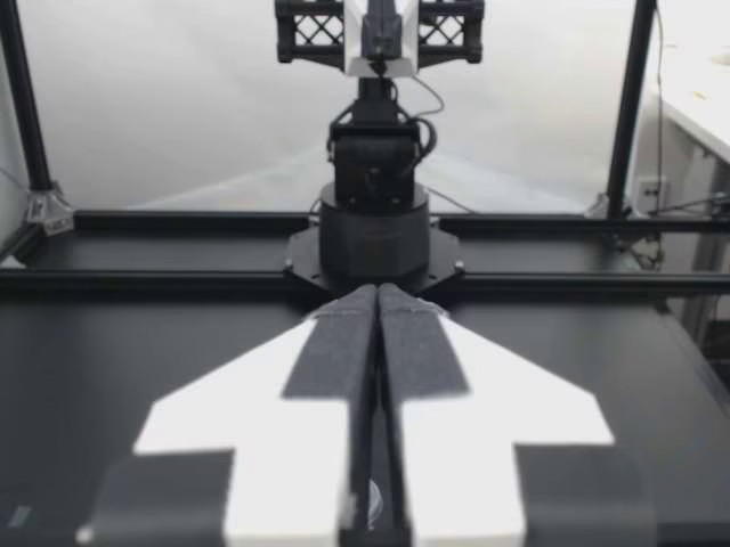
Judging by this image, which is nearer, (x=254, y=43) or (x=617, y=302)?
(x=617, y=302)

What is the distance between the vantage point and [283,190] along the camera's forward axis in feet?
3.354

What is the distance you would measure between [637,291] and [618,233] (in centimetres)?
16.2

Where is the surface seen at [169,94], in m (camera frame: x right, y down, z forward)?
(-0.287, -0.232, 0.957)

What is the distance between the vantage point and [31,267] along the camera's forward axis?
2.850 ft

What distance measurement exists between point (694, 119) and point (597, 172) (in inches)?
7.01

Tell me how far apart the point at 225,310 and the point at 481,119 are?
16.69 inches

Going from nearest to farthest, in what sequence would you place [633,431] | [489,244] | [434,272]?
[633,431]
[434,272]
[489,244]

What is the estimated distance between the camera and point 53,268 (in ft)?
2.833

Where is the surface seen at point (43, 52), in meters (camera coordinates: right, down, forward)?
(-0.440, -0.278, 0.930)

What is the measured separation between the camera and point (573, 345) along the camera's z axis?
0.706 meters

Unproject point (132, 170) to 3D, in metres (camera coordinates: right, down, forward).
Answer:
(-0.352, -0.138, 1.005)

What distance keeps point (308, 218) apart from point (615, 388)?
47.4 cm

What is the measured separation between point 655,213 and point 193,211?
63.6cm

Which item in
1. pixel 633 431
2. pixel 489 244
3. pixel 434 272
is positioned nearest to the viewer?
pixel 633 431

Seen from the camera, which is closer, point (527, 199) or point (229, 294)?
point (229, 294)

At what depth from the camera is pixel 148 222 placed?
0.967 metres

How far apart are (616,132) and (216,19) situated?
1.708ft

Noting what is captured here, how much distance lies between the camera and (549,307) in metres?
0.771

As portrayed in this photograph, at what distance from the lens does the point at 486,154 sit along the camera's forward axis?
97.9 centimetres

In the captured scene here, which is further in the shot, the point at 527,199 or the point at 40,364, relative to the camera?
the point at 527,199

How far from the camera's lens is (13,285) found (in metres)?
0.816

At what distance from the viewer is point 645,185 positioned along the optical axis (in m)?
1.064
